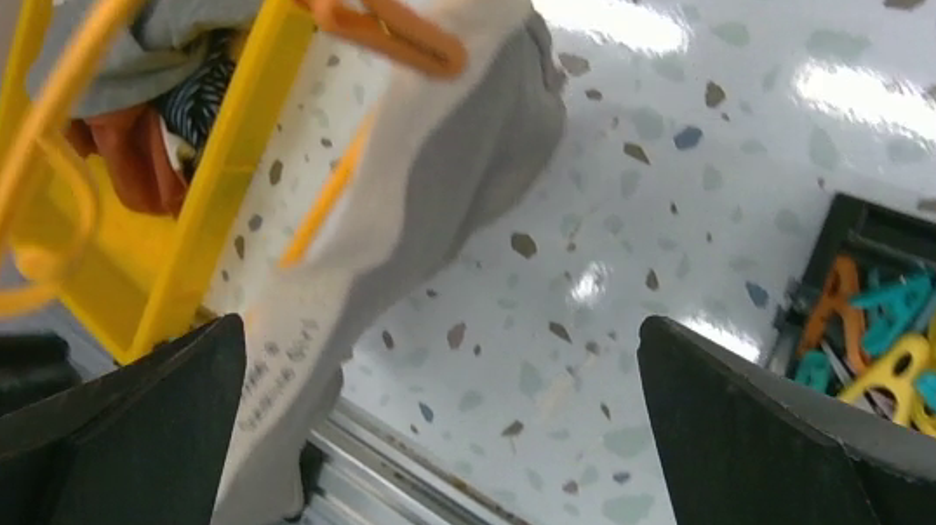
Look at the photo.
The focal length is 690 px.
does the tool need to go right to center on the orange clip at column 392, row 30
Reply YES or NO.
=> NO
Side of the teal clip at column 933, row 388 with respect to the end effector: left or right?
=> right
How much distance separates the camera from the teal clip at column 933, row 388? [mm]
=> 309 mm
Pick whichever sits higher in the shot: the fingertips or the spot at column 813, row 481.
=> the fingertips
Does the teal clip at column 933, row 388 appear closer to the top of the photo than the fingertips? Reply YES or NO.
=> NO
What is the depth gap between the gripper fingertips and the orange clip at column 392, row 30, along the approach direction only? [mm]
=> 83 mm
